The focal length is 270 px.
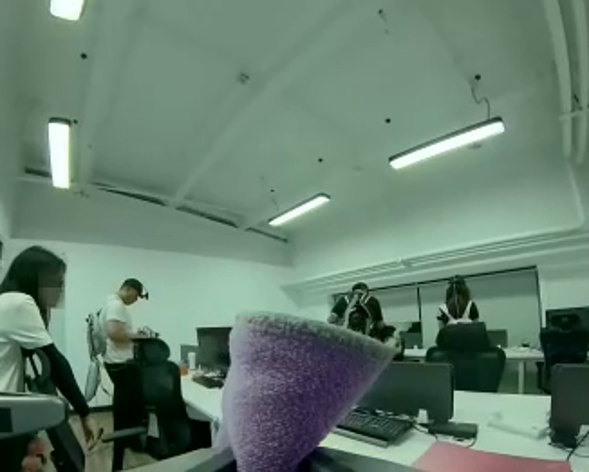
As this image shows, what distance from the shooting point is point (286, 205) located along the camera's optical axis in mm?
4815

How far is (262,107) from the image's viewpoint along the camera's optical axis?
281.9 cm

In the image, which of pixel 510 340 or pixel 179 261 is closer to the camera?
pixel 510 340

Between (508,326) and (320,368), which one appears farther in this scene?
(508,326)

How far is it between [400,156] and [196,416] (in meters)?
3.001

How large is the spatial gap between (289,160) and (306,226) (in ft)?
7.063

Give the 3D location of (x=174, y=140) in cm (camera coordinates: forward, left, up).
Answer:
(339.9, 150.4, 128.9)

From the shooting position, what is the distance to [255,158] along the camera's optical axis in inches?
151.24

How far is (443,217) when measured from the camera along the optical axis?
3754 mm

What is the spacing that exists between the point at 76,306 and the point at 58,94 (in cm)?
267.3

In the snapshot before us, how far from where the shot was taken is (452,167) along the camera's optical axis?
12.254 feet

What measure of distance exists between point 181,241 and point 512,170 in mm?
4996

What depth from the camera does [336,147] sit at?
12.091 feet

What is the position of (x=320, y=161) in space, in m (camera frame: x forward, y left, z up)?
(3.968, -0.370, 1.052)

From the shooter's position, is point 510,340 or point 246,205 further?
point 246,205

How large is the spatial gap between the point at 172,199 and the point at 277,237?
96.44 inches

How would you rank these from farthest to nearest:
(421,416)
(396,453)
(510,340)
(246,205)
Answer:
(246,205) → (510,340) → (421,416) → (396,453)

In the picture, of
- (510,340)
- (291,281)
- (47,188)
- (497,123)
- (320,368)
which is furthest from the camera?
(291,281)

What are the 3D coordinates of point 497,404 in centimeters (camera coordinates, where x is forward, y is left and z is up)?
(100.8, -103.3, -75.1)

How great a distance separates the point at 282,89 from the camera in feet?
8.597

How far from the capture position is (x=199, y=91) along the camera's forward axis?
2.772 metres

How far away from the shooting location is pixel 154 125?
122.98 inches

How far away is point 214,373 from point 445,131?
149.38 inches
